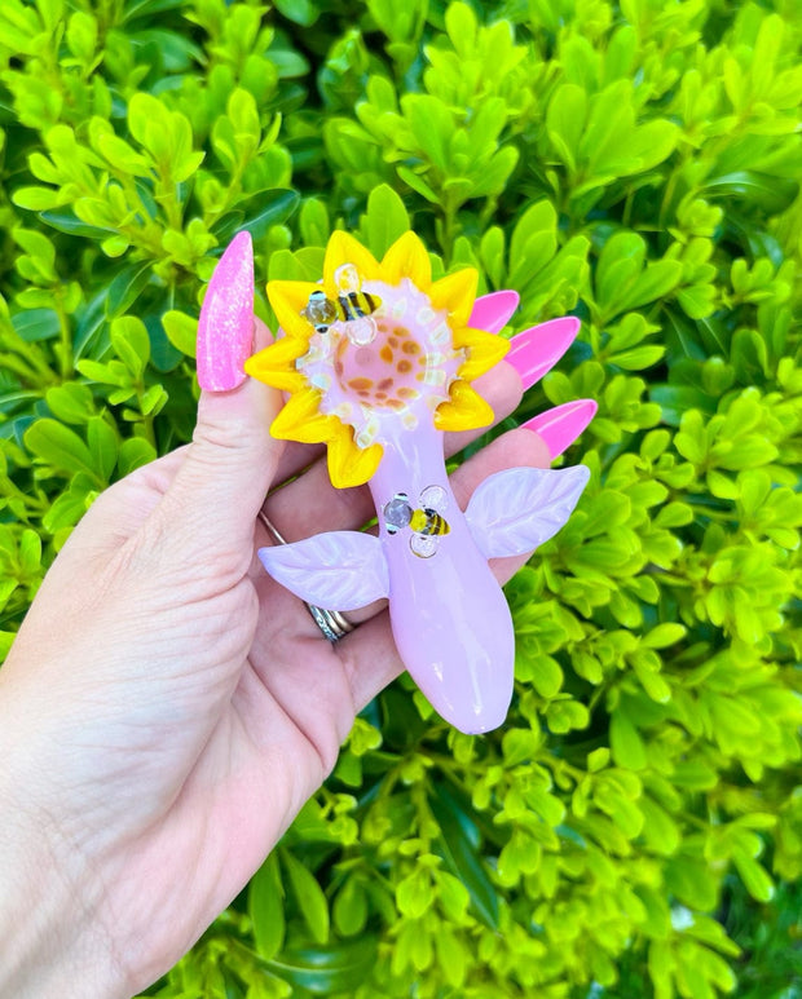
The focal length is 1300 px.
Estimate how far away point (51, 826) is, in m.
0.284
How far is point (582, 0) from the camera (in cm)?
32.2
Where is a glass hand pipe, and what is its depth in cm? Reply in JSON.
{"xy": [390, 442], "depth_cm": 29.7}
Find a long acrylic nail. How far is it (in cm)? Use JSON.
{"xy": [228, 318], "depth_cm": 28.2}
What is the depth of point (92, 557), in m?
0.298
